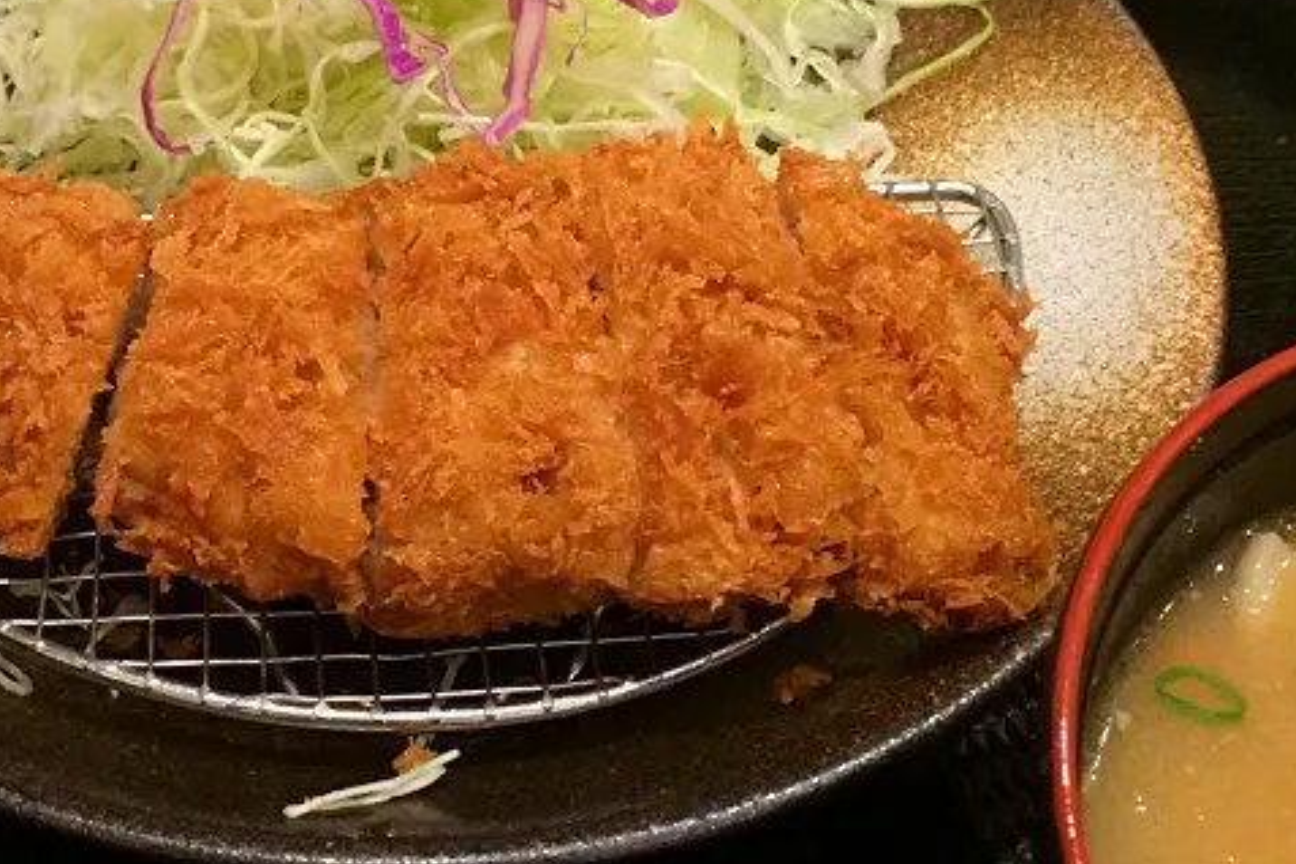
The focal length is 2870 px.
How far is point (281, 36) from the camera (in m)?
0.441
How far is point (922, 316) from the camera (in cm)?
37.6
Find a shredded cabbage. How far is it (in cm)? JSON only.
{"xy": [324, 50], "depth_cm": 44.0}
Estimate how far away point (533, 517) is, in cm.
35.9
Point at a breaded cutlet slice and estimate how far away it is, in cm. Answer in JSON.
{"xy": [493, 403], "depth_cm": 36.7}
